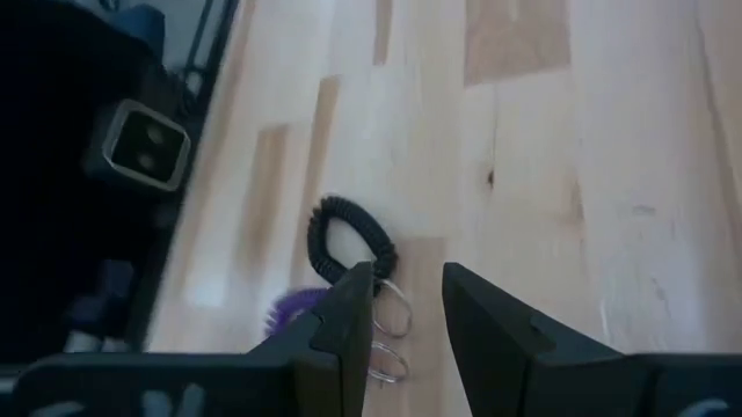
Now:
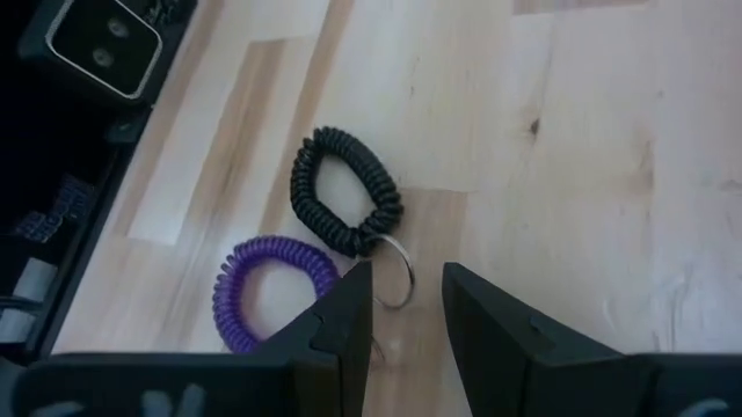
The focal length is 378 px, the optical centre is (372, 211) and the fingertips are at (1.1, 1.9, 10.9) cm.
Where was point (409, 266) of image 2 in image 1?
[406, 303]
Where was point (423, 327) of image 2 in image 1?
[422, 347]
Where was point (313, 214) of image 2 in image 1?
[329, 268]
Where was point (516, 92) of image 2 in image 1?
[473, 149]
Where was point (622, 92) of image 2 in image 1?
[553, 142]
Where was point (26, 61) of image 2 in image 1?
[91, 178]
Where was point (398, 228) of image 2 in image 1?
[395, 273]
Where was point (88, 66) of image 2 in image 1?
[136, 171]
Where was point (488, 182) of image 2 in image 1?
[459, 227]
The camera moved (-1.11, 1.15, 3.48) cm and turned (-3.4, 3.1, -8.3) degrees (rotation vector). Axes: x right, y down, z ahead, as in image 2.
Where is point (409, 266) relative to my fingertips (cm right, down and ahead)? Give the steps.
Same point in image 1: (406, 303)
Lens distortion: small
Without the rotation = (406, 303) rotated by (3.4, -3.1, 8.3) degrees = (373, 282)
Parallax in x = 373 - 409 = -36 px
Pixels from centre = 373 - 372 = 1 px
Depth = (focal length × move right - pixels from centre × move ahead) / parallax = (378 × (-1.11) - 1 × 3.48) / (-36) = (-419.58 - 3.48) / (-36) = -423.06 / (-36) = 11.8 cm
Right of the camera = (x - centre x) × depth / focal length = (409 - 372) × 11.8 / 378 = 1.2 cm
Down from the camera = (y - centre y) × depth / focal length = (266 - 211) × 11.8 / 378 = 1.7 cm
Offset = (right, down, depth) - fingertips = (1.2, 1.7, 11.8) - (1.1, 1.9, 10.9) = (0.1, -0.2, 0.9) cm
Is that point where the fingertips would close? maybe
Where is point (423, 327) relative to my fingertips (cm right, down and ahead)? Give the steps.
Same point in image 1: (422, 347)
Lens distortion: small
Without the rotation = (422, 347) rotated by (3.4, -3.1, 8.3) degrees = (383, 326)
Parallax in x = 383 - 423 = -40 px
Pixels from centre = 383 - 372 = 11 px
Depth = (focal length × move right - pixels from centre × move ahead) / parallax = (378 × (-1.11) - 11 × 3.48) / (-40) = (-419.58 - 38.28) / (-40) = -457.86 / (-40) = 11.4 cm
Right of the camera = (x - centre x) × depth / focal length = (423 - 372) × 11.4 / 378 = 1.5 cm
Down from the camera = (y - centre y) × depth / focal length = (327 - 211) × 11.4 / 378 = 3.5 cm
Offset = (right, down, depth) - fingertips = (1.5, 3.5, 11.4) - (1.1, 1.9, 10.9) = (0.4, 1.6, 0.5) cm
Is that point where the fingertips would close? maybe
